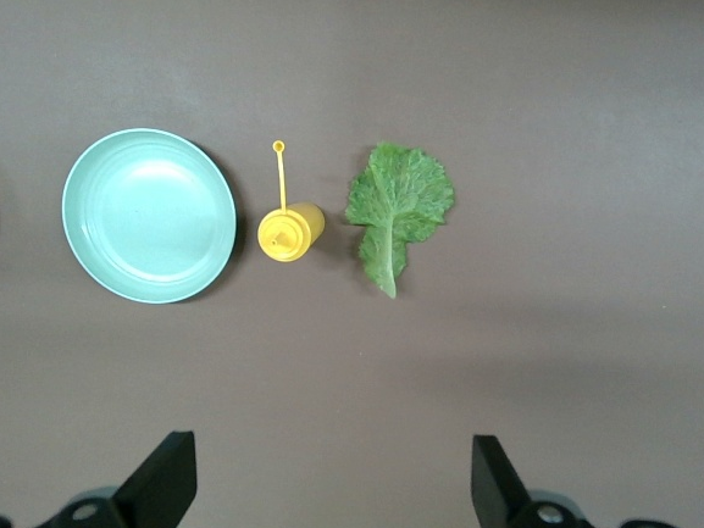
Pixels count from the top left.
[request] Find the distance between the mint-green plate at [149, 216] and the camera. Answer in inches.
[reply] 22.2
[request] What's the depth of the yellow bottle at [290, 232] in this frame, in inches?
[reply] 16.3
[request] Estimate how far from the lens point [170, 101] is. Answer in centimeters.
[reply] 54.6
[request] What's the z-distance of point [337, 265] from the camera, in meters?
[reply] 0.571
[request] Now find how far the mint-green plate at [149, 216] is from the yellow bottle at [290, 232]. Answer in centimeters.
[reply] 23.9
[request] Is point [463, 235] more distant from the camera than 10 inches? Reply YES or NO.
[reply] YES
